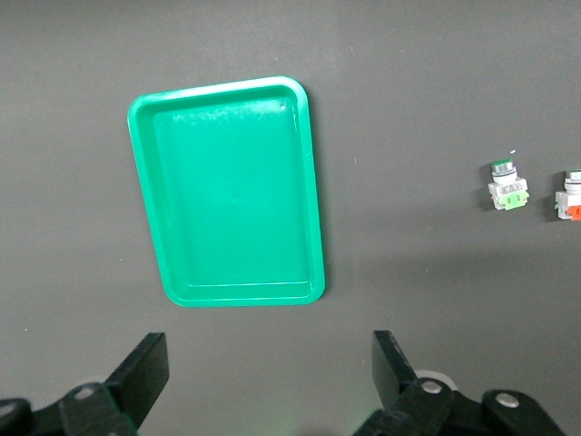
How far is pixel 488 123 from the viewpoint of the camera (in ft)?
1.517

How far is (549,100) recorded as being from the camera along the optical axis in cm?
44.4

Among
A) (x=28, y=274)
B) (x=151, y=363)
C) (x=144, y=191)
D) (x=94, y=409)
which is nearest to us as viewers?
(x=94, y=409)

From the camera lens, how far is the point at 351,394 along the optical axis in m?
0.608

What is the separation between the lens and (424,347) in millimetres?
563

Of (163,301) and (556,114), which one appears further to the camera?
(163,301)

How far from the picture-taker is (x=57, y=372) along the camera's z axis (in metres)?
0.700

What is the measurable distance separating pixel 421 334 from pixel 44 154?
679 millimetres

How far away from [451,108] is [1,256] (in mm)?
798

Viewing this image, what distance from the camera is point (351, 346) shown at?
1.910ft

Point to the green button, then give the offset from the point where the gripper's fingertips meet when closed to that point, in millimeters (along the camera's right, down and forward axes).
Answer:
[507, 184], offset (288, -110, 289)

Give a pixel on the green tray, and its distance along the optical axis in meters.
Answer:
(231, 191), 0.540 meters

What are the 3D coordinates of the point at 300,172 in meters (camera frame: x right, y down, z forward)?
(0.010, -0.073, 0.515)

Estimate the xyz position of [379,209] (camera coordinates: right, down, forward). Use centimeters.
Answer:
(12.5, -1.8, 51.5)

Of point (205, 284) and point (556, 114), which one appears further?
point (205, 284)

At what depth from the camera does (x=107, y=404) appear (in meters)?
0.099

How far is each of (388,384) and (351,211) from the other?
40.7 centimetres

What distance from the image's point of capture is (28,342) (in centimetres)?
68.9

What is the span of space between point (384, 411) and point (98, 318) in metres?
0.691
